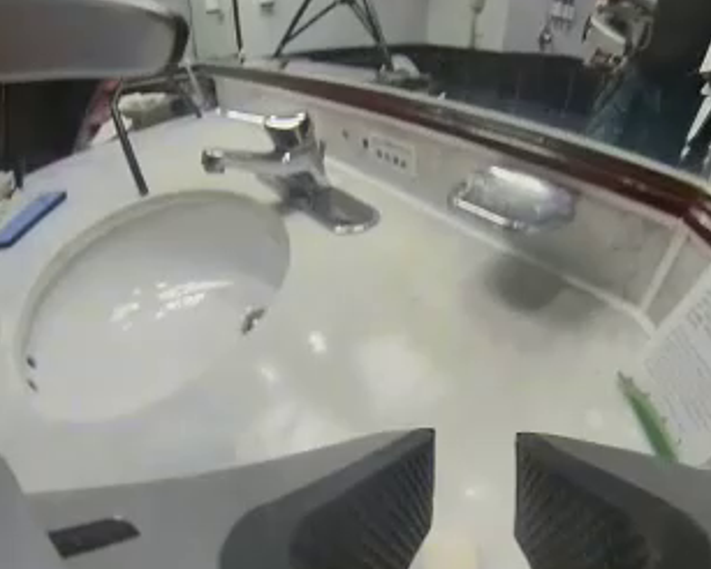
What's the depth of the dish at pixel [510, 200] in this frame, in centimetres?
=> Roughly 27.1 cm.
What distance separates point [276, 188] from the camera, in centimetres?
=> I'd estimate 52.4 cm.
Work out how far point [628, 350] is from the camera's viewpoint. (in centimetres)
=> 22.5 cm from the camera.
the depth at point [464, 227], in centimetres?
=> Close to 39.4 cm.
From point [628, 350], how far is the dish at pixel [510, 200], in centimetres?
=> I get 16.7 cm.
